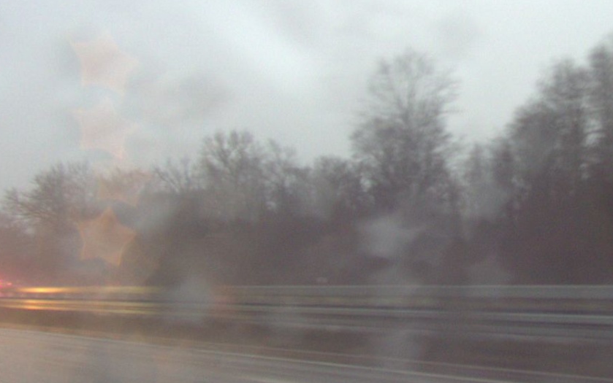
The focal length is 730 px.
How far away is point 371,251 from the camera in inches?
1903

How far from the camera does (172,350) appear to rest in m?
15.6

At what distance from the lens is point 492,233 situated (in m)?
51.4

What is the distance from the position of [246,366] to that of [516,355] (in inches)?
167

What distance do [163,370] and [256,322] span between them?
4.05m

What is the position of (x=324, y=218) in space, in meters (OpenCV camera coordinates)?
(1.54, 2.15, 60.71)

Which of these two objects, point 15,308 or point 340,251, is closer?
point 15,308

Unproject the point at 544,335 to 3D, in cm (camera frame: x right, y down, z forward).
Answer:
(348, 205, 1020)

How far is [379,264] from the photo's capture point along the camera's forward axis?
1836 inches

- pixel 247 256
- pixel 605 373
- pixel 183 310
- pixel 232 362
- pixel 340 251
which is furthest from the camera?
pixel 247 256

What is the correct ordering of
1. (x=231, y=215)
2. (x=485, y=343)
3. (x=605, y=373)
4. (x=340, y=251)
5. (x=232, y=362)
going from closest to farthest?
1. (x=605, y=373)
2. (x=232, y=362)
3. (x=485, y=343)
4. (x=340, y=251)
5. (x=231, y=215)

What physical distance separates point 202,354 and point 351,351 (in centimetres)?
336

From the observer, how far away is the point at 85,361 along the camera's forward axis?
13706mm

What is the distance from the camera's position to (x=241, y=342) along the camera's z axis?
1532 centimetres

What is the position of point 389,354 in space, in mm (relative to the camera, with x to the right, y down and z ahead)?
(1399, 2671, 12054)

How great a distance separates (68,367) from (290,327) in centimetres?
562

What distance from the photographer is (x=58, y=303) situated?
24.5 m

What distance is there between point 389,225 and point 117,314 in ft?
102

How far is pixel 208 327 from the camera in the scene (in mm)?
16526

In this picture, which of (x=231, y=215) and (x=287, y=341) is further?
(x=231, y=215)

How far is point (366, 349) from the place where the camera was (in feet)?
41.6

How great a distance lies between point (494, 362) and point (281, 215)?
46908 millimetres

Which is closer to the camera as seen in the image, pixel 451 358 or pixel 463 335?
pixel 451 358
